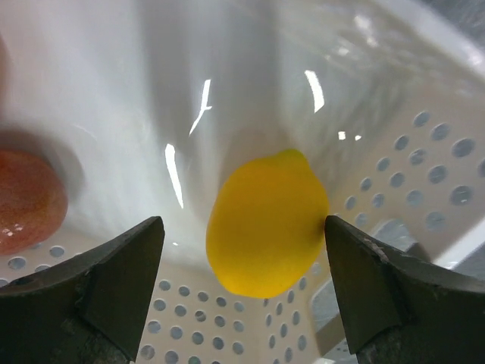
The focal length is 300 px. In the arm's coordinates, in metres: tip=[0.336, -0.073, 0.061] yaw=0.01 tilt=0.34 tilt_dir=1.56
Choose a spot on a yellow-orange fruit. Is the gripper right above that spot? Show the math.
Yellow-orange fruit: at (267, 224)
Going straight down, the gripper lands at: (242, 219)
Gap right in the picture ~ 0.013 m
Gap up in the picture ~ 0.000 m
Picture right, in the arm's axes = (cos(yaw), sin(yaw)) = (cos(0.01), sin(0.01)) = (1.000, 0.010)
Picture up, in the arm's axes = (-sin(yaw), cos(yaw)) = (-0.010, 1.000)
Move = gap right * picture right + gap up * picture up = 0.013 * (1.000, 0.010) + 0.000 * (-0.010, 1.000) = (0.013, 0.000) m
Goal = tip + move = (0.336, -0.073) + (0.013, 0.000) = (0.349, -0.073) m
Length of the move = sqrt(0.013**2 + 0.000**2) = 0.013 m
Lined up (within 0.02 m)? 0.013 < 0.02, so yes
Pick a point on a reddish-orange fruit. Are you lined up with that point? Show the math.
Reddish-orange fruit: at (26, 198)
Going straight down, the gripper lands at: (242, 219)
Gap right in the picture ~ -0.112 m
Gap up in the picture ~ 0.008 m
Picture right, in the arm's axes = (cos(yaw), sin(yaw)) = (cos(0.01), sin(0.01)) = (1.000, 0.010)
Picture up, in the arm's axes = (-sin(yaw), cos(yaw)) = (-0.010, 1.000)
Move = gap right * picture right + gap up * picture up = -0.112 * (1.000, 0.010) + 0.008 * (-0.010, 1.000) = (-0.112, 0.007) m
Goal = tip + move = (0.336, -0.073) + (-0.112, 0.007) = (0.224, -0.066) m
Length of the move = sqrt((-0.112)**2 + 0.007**2) = 0.112 m
Lined up (within 0.02 m)? 0.112 >= 0.02, so no
